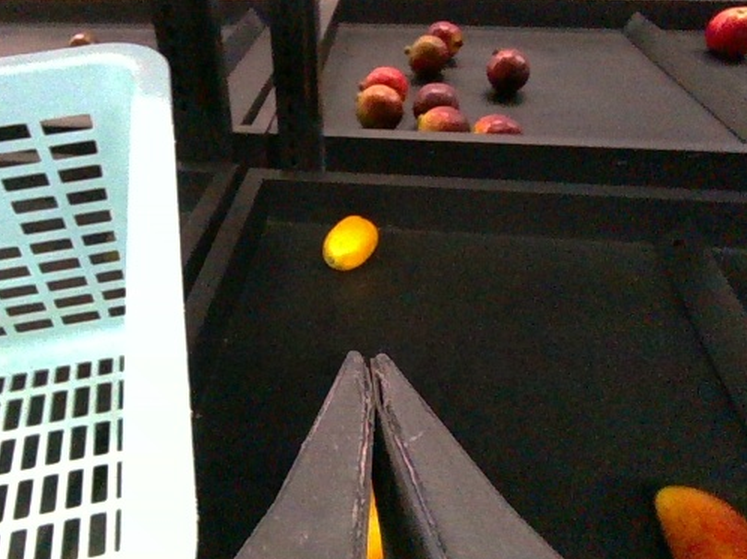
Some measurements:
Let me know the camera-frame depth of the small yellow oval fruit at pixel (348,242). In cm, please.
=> Close to 75.1 cm.
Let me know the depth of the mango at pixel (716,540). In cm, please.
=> Close to 43.2 cm.
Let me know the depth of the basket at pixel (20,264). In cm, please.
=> Close to 35.9 cm.
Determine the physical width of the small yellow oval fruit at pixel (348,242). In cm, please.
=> 8.3 cm wide.
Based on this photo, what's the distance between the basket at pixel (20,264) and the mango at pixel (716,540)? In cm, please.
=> Just about 51.9 cm.
